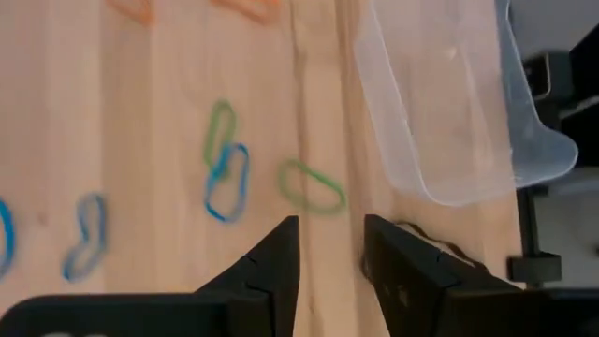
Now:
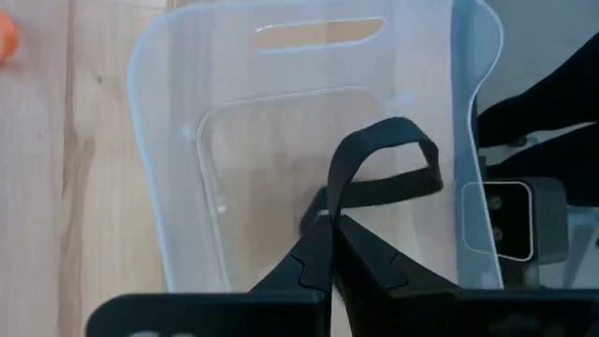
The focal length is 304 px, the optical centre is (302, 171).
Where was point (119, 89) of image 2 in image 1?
[315, 27]
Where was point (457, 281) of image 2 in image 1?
[507, 131]
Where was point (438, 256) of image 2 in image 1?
[493, 115]
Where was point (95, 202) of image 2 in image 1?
[310, 82]
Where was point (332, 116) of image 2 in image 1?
[424, 36]
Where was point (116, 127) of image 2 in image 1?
[316, 46]
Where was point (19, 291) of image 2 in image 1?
[282, 124]
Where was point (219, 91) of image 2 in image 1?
[363, 25]
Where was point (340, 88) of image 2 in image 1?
[426, 20]
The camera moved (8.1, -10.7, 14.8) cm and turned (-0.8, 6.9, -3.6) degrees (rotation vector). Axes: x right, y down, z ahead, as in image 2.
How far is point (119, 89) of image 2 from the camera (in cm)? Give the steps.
Same point in image 1: (315, 27)
Lens distortion: small
Corrected for the turn = (315, 27) rotated by (0.8, -6.9, 3.6) degrees = (288, 22)
Parallax in x = 288 - 119 = 169 px
Pixels from centre = 288 - 302 = -14 px
Depth = (focal length * move right - pixels from centre * move ahead) / parallax = (304 * 8.1 - (-14) * 14.8) / 169 = (2462.4 - (-207.2)) / 169 = 2669.6 / 169 = 15.8 cm
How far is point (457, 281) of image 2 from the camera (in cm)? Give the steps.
Same point in image 1: (507, 131)
Lens distortion: small
Corrected for the turn = (507, 131) rotated by (0.8, -6.9, 3.6) degrees = (460, 141)
Parallax in y = 141 - 281 = -140 px
Pixels from centre = 141 - 171 = -30 px
Depth = (focal length * move down - pixels from centre * move ahead) / parallax = (304 * (-10.7) - (-30) * 14.8) / (-140) = (-3252.8 - (-444)) / (-140) = -2808.8 / (-140) = 20.1 cm
